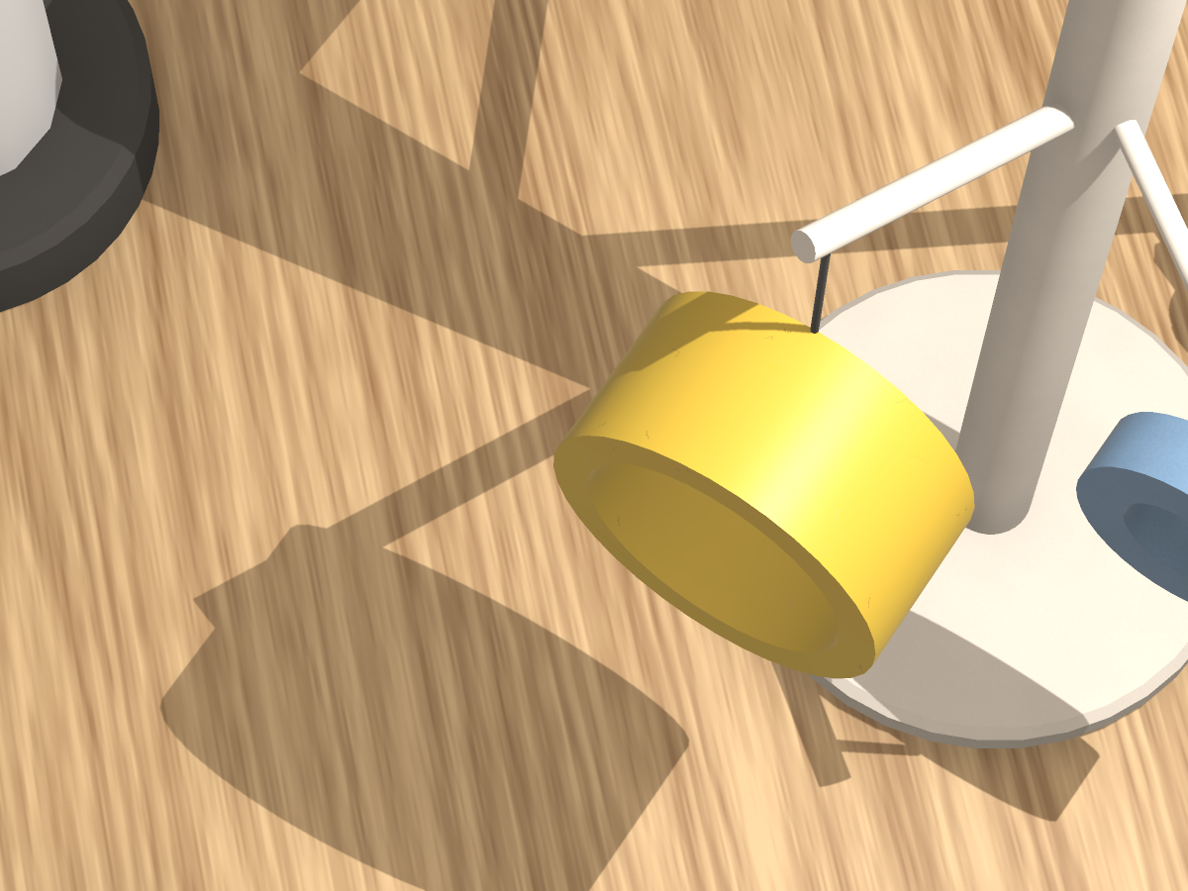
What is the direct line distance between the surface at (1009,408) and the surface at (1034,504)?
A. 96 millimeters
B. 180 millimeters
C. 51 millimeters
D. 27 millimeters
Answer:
A. 96 millimeters
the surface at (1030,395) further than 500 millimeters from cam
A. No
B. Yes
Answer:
B. Yes
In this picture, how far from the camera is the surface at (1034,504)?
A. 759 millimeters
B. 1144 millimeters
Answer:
B. 1144 millimeters
